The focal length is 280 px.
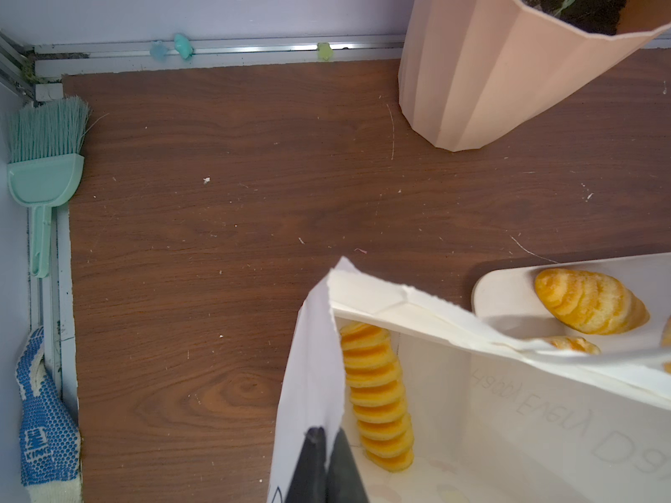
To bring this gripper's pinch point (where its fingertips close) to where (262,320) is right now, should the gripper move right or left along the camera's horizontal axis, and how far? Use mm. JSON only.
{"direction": "left", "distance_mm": 82}

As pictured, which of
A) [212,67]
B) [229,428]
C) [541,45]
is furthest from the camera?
[212,67]

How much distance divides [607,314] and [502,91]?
0.818 ft

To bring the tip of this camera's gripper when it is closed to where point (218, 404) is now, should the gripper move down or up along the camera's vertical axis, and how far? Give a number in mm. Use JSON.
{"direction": "down", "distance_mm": 108}

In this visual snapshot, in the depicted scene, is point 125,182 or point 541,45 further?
point 125,182

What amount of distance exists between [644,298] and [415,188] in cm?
31.0

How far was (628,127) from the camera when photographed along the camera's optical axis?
0.427 m

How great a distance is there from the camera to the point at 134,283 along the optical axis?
32.0 cm

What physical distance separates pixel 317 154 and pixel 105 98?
279 millimetres

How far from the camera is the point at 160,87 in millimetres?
366

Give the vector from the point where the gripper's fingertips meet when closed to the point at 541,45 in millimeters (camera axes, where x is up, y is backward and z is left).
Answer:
(187, -116, -145)

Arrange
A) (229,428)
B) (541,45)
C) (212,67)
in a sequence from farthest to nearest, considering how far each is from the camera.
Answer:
(212,67)
(229,428)
(541,45)

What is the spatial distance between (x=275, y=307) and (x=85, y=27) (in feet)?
1.306

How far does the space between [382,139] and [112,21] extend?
1.176 ft

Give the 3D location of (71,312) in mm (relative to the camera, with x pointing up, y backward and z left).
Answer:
(-68, -314, 315)

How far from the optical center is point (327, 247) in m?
0.352

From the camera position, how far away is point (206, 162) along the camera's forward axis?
35.5 centimetres

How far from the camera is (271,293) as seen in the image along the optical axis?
334 mm

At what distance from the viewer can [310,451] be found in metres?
0.075

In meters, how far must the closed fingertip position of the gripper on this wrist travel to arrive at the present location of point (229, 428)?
0.274

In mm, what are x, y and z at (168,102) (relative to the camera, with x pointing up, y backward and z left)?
(180, -364, 217)

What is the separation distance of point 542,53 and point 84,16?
0.475 meters

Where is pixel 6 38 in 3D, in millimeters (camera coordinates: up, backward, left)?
(246, -339, 405)

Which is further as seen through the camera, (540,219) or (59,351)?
(540,219)

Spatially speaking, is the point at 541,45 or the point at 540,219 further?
the point at 540,219

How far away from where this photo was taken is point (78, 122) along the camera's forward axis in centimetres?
33.0

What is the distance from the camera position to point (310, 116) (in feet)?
1.253
